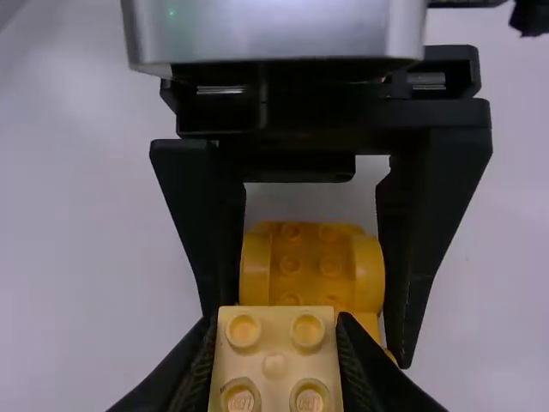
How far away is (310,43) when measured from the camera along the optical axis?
0.154ft

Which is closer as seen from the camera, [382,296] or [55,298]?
[382,296]

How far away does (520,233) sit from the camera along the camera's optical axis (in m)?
0.176

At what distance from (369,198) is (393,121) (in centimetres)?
9.4

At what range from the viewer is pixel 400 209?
4.60 inches

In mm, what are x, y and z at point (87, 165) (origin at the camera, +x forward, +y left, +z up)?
(199, 112, 27)

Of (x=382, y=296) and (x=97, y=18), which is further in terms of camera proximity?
(x=97, y=18)

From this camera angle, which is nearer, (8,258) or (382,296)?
(382,296)

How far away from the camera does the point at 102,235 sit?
172 mm

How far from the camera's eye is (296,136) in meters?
0.104

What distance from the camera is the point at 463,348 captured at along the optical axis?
14.3cm

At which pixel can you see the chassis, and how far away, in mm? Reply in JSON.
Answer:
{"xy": [313, 269], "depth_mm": 133}

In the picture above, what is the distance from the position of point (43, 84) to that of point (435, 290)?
0.947ft

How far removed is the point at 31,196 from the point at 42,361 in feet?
0.306

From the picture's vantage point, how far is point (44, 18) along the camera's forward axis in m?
0.294

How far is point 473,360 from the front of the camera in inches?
5.53

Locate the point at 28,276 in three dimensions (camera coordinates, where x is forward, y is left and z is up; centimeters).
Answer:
(15.9, 11.8, -3.2)

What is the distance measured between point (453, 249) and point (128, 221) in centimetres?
16.9

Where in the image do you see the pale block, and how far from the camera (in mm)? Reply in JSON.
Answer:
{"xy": [274, 365], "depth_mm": 85}
